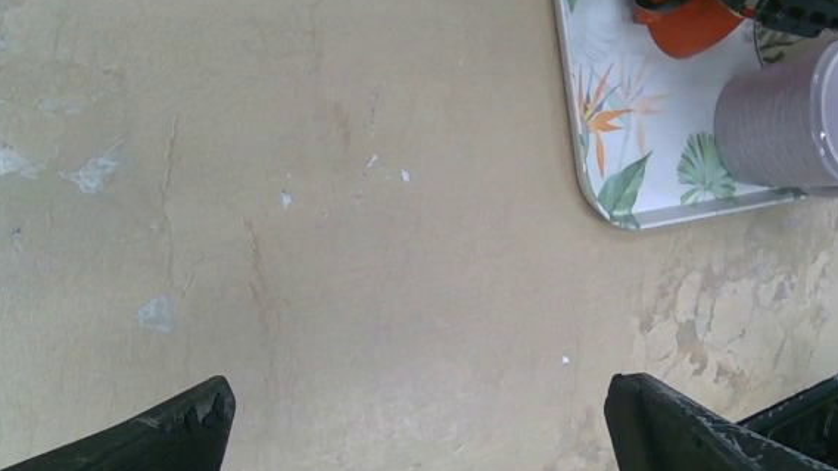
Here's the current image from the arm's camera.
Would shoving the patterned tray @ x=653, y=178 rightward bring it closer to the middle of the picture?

No

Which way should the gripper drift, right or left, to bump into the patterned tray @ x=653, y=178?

Right

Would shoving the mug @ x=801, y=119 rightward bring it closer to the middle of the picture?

No

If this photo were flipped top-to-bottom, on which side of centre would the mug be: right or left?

Right

